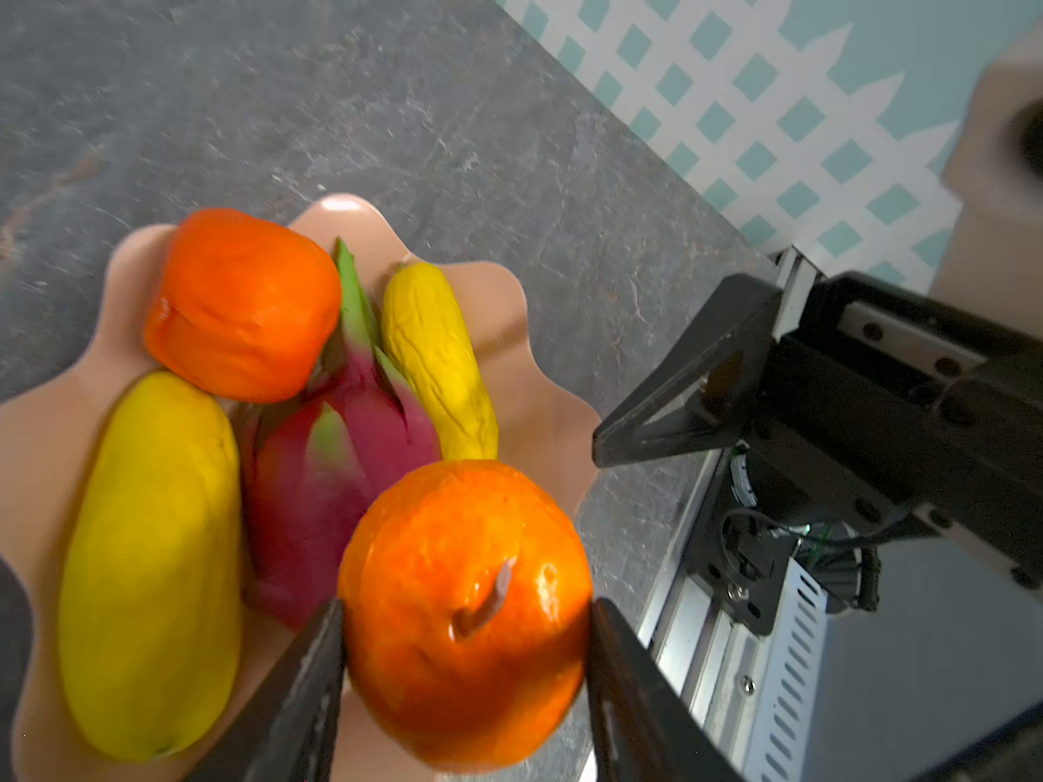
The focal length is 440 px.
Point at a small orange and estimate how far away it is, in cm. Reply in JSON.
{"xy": [246, 305], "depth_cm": 16.0}
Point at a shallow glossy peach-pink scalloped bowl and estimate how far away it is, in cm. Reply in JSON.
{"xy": [24, 451], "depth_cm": 15.6}
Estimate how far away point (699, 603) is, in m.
0.292
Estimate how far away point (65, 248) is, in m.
0.244
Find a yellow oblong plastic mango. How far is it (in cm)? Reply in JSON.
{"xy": [150, 612], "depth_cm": 12.9}
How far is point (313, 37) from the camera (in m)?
0.377
